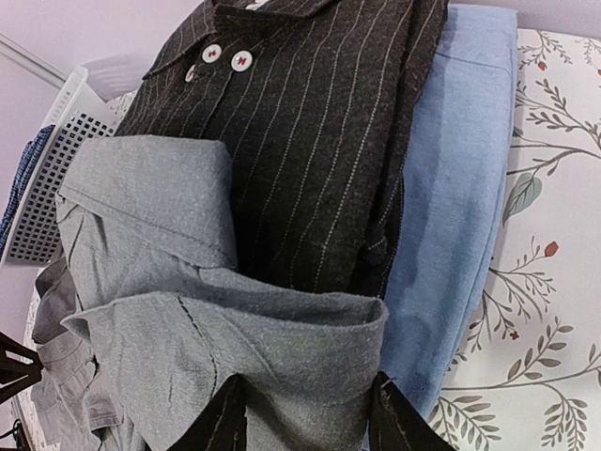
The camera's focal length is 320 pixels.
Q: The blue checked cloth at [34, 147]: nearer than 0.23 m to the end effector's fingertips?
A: no
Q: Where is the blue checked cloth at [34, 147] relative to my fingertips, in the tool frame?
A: left: 0.347 m, up: 0.046 m, forward: 0.258 m
